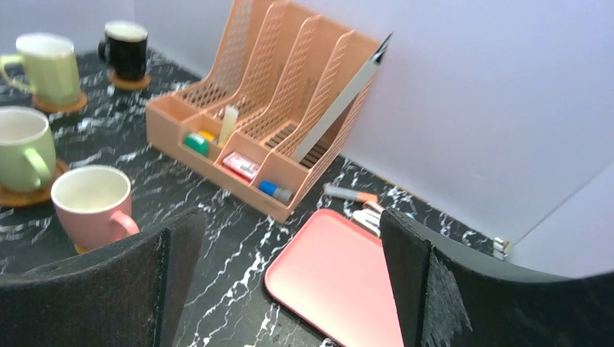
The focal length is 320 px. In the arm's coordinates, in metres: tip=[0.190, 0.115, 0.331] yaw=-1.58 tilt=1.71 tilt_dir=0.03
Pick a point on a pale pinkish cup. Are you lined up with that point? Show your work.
Pale pinkish cup: pixel (90, 191)
Where the gripper would land if it went straight down: below the picture
Offset right in the picture ≈ -0.220 m
Offset up in the picture ≈ 0.200 m
Picture right, in the arm's axes = (cos(yaw), sin(yaw)) = (cos(-1.58), sin(-1.58)) = (-0.009, -1.000)
Picture up, in the arm's axes = (-sin(yaw), cos(yaw)) = (1.000, -0.009)
Move = offset right × picture right + offset up × picture up = -0.220 × (-0.009, -1.000) + 0.200 × (1.000, -0.009) = (0.202, 0.218) m
New position = tip + move = (0.190, 0.115) + (0.202, 0.218) = (0.392, 0.333) m
Length of the move = √(0.202² + 0.218²) = 0.297 m
Lined up (within 0.02 m)? 0.297 ≥ 0.02, so no
